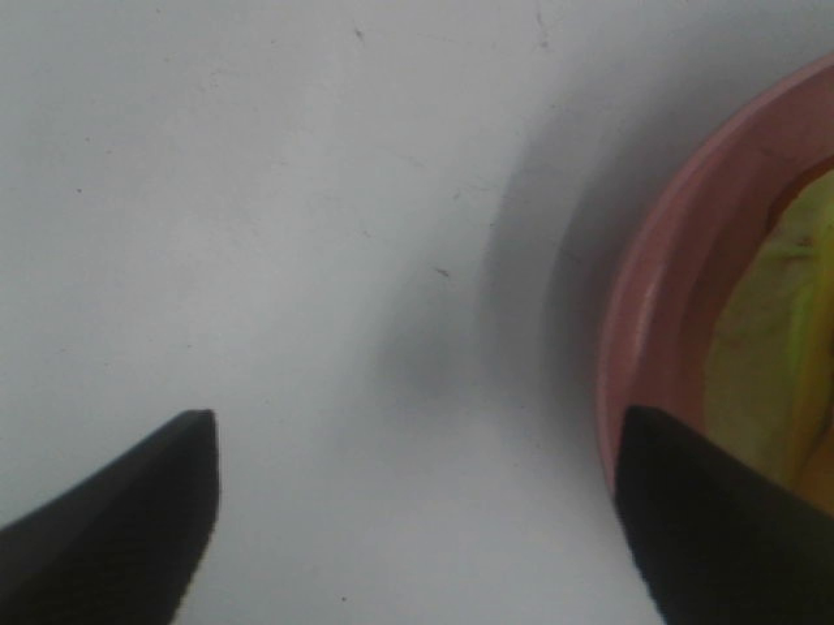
hand lateral shift for the sandwich at (782, 350) (m): right by 0.11
the pink plate at (652, 301) left/right from fingers (m): right by 0.08
tool tip to the pink plate at (652, 301) along axis (m): 0.10
